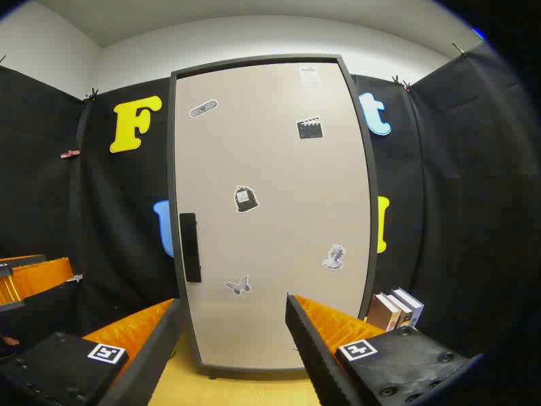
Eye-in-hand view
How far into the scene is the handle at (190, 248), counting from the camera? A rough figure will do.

Around 13 inches

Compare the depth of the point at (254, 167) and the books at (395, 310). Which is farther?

The books at (395, 310)

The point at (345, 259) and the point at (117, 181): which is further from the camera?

The point at (117, 181)

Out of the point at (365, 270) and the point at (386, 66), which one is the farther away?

The point at (386, 66)

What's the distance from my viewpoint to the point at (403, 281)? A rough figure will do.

Around 38 inches

